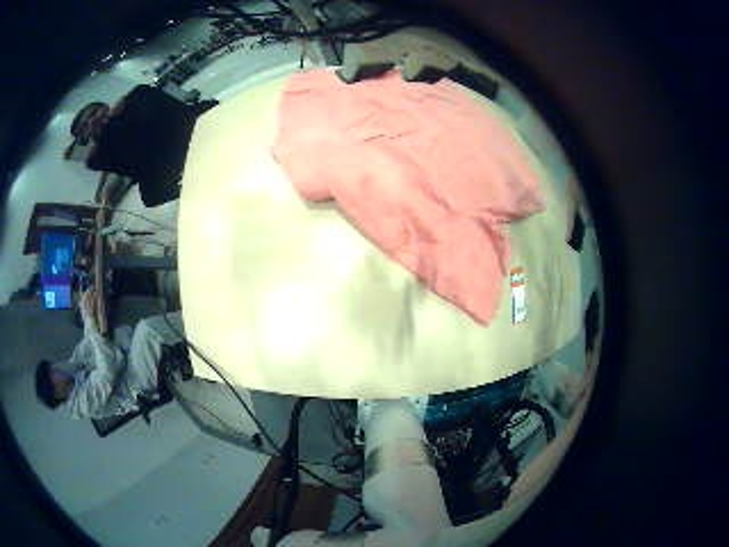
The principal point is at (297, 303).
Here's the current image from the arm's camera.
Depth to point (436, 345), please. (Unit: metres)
0.202

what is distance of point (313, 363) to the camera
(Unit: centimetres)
26.1

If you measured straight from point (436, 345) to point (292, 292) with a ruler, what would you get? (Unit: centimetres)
23.1

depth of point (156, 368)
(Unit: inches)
30.7

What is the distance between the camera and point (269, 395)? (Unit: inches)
19.9

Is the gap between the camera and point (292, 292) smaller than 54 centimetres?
Yep

